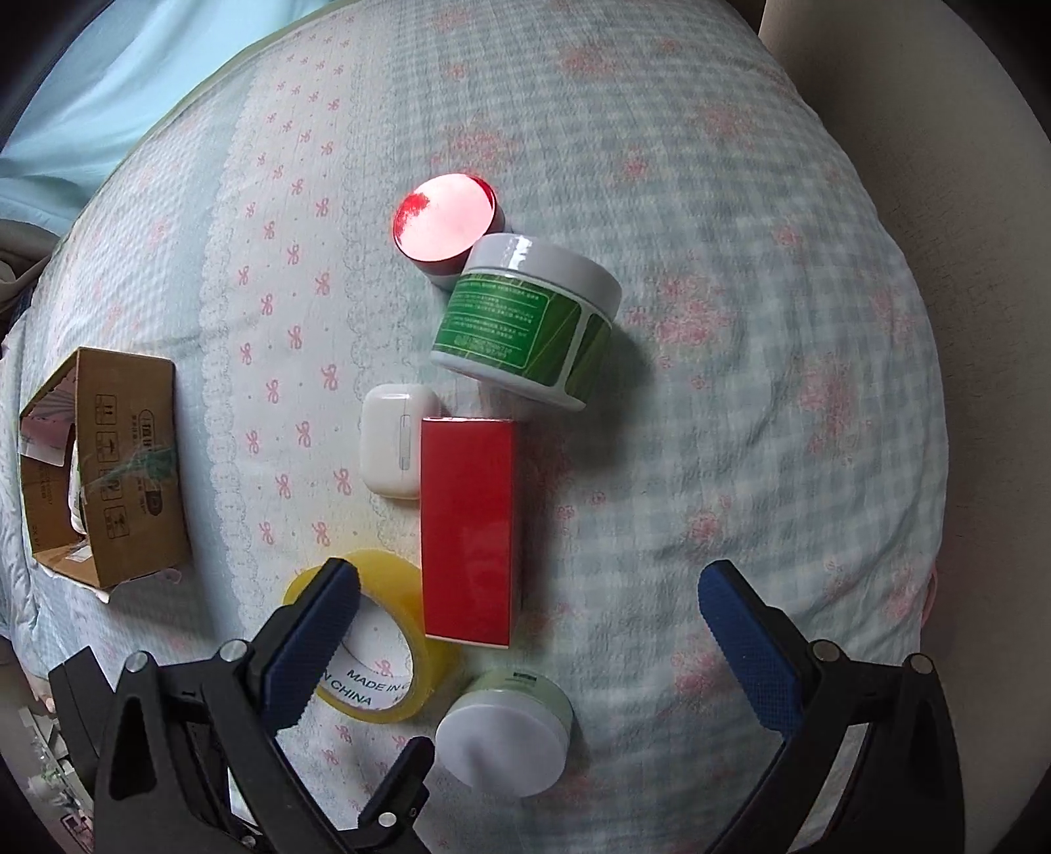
the white-lidded jar located at 527,324 width: 6 centimetres
farther from camera (the yellow tape roll located at 385,668 vs the red box located at 468,520): the yellow tape roll
viewer distance to the white-lidded jar located at 527,324: 13 centimetres
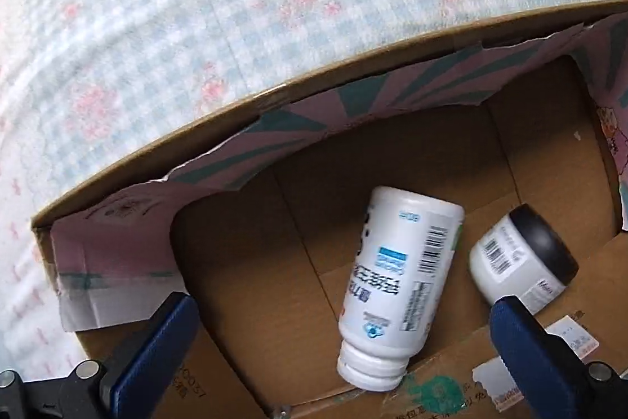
viewer distance to the white-lidded jar located at 409,236: 15 centimetres
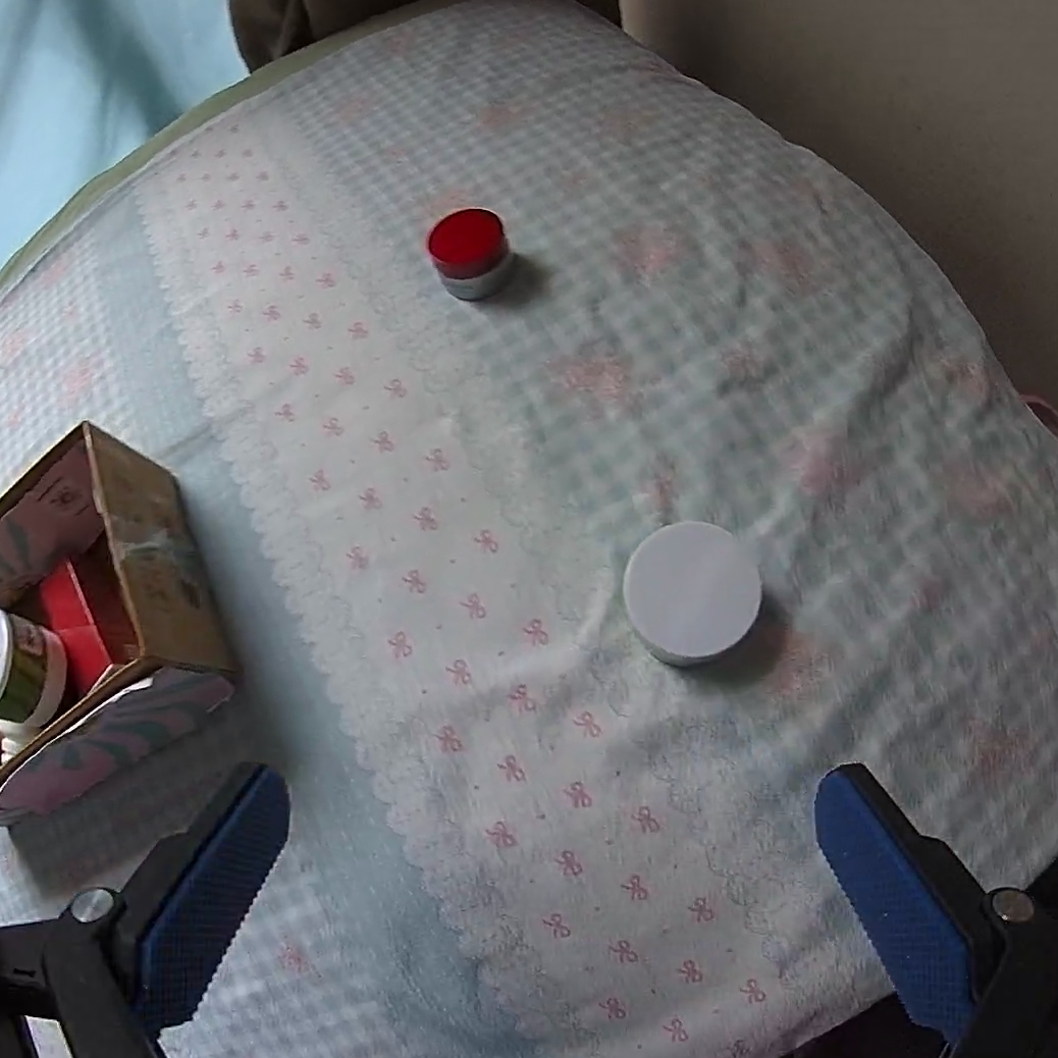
viewer distance to the white lid located at 690,579: 30 centimetres
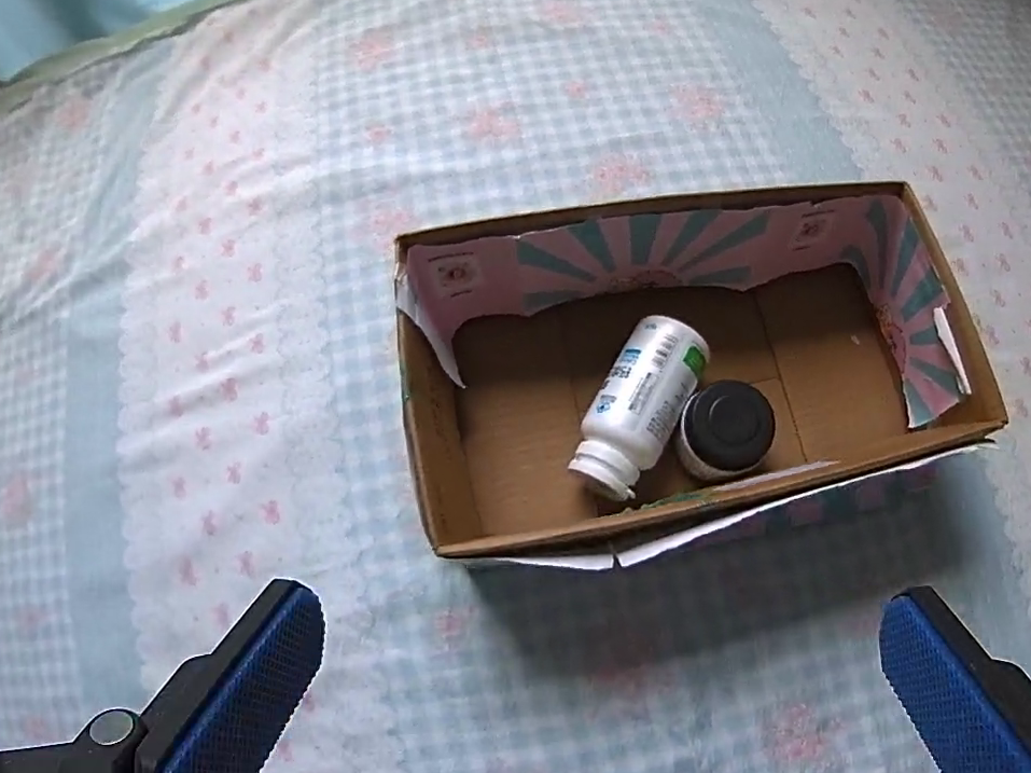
viewer distance to the cardboard box located at 793,321: 45 centimetres
